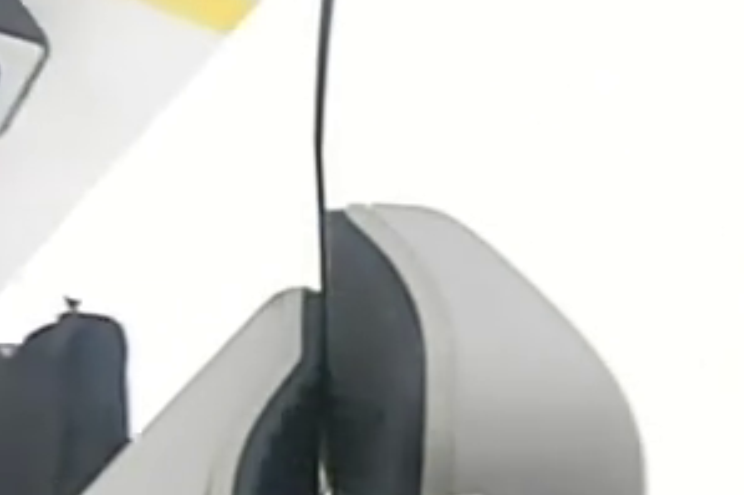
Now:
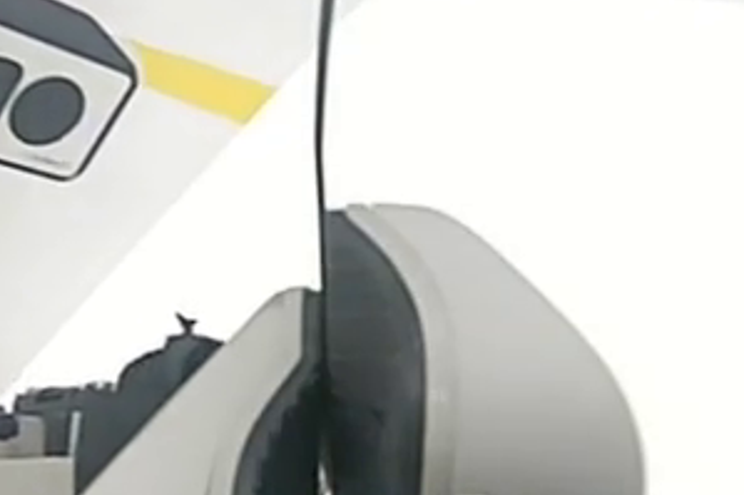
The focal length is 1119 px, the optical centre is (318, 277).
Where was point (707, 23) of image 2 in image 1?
out of view
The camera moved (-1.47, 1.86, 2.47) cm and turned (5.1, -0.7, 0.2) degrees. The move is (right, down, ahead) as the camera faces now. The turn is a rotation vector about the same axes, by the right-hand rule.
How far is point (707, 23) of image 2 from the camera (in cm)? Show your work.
Same point in image 1: out of view, so can't triangulate
Estimated depth ≈ 54.7 cm
